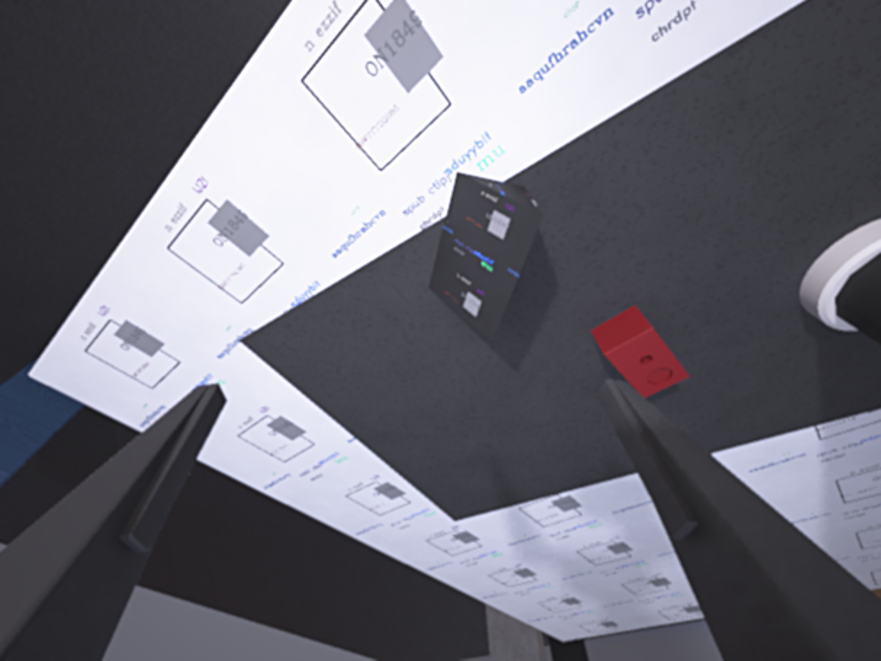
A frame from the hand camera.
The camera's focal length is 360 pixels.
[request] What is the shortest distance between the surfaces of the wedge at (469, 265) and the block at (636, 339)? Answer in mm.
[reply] approx. 101 mm
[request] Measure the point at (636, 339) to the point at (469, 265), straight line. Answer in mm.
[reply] approx. 146 mm
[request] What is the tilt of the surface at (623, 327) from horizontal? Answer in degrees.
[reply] approx. 90 degrees
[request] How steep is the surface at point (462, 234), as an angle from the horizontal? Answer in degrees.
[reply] approx. 49 degrees
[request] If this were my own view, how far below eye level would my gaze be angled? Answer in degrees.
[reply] approx. 52 degrees
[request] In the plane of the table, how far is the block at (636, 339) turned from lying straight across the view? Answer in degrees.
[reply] approx. 47 degrees
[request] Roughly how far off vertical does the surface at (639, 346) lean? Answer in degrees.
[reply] approx. 89 degrees
